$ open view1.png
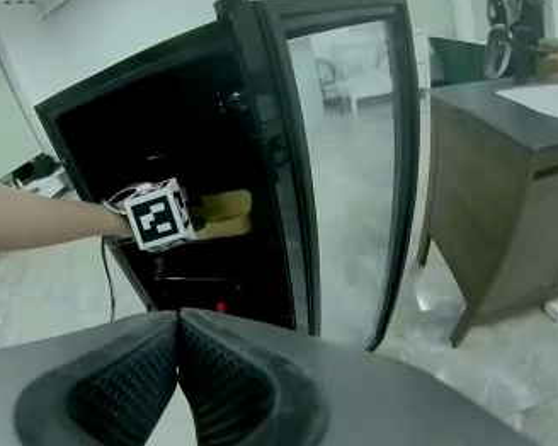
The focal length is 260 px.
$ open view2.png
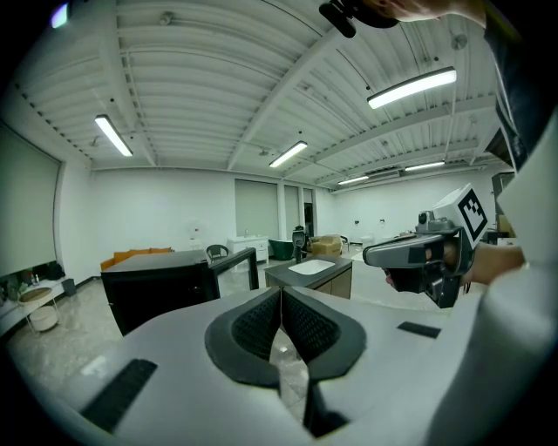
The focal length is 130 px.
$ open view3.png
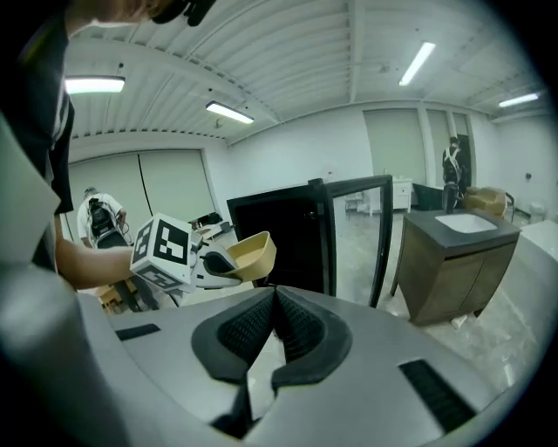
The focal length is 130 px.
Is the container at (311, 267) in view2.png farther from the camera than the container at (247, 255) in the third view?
yes
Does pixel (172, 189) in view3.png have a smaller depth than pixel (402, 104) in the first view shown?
no
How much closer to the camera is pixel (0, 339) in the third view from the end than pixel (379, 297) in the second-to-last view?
44.7 centimetres
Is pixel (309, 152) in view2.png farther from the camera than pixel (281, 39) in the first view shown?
yes
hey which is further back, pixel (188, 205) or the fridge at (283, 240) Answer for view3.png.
pixel (188, 205)
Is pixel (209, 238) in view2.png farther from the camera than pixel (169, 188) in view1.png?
yes
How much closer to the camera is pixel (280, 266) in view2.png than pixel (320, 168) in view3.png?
188.8 centimetres
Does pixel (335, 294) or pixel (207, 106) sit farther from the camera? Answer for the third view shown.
pixel (207, 106)
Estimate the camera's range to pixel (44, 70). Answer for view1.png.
~215.8 centimetres
